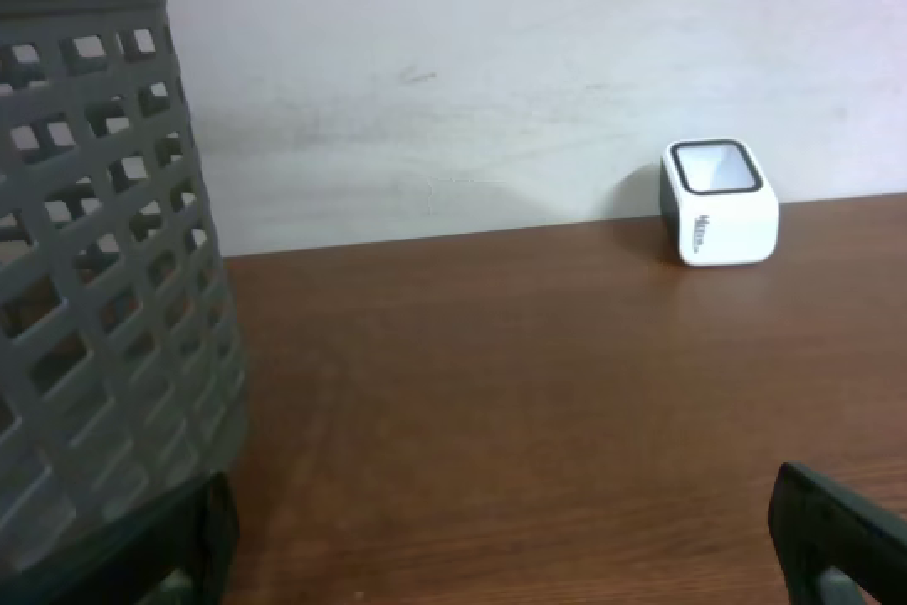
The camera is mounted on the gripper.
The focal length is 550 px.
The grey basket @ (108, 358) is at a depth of 22 cm.
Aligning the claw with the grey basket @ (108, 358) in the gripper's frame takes 16 cm left and 4 cm down.
